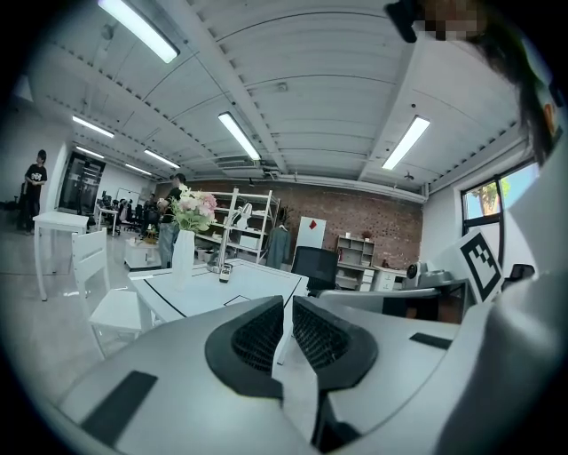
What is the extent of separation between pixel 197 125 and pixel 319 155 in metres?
2.623

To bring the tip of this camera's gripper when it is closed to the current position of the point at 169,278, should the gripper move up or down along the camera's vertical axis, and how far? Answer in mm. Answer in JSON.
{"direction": "down", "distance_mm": 146}

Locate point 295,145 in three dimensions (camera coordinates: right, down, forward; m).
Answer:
(0.179, -1.701, 2.440)

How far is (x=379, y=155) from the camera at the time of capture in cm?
202.8

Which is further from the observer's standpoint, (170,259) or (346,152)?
(346,152)

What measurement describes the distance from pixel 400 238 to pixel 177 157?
22.155ft

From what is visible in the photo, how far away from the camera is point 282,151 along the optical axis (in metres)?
2.668

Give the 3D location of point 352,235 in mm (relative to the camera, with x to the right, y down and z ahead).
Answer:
(1578, 150, 2988)

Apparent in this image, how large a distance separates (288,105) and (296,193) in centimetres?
208.9

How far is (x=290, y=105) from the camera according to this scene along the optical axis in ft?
4.910

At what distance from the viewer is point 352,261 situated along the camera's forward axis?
2.891 meters

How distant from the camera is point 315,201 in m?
3.281

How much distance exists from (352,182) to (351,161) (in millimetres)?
467

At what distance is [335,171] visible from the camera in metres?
3.055

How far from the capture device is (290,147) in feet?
8.278

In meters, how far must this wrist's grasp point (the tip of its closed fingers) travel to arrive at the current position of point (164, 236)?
2.395

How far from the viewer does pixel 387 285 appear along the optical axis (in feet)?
7.312

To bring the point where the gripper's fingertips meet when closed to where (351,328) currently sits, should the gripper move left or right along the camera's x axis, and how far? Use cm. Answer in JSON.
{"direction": "right", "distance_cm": 3.6}

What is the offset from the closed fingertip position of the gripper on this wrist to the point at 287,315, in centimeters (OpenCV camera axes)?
(-0.2, 24.6, 31.4)

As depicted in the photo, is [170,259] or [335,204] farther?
[335,204]

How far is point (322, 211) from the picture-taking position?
3.217m

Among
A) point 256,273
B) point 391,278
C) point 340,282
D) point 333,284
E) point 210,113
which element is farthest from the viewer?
point 340,282

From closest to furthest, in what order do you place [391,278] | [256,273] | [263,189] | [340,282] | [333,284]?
1. [256,273]
2. [333,284]
3. [391,278]
4. [340,282]
5. [263,189]

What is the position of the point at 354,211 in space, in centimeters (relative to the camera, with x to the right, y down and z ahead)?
(166.0, -45.2, 303.7)

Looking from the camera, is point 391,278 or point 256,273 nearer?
point 256,273

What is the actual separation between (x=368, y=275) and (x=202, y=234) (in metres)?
4.430

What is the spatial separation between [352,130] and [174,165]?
466.5 centimetres
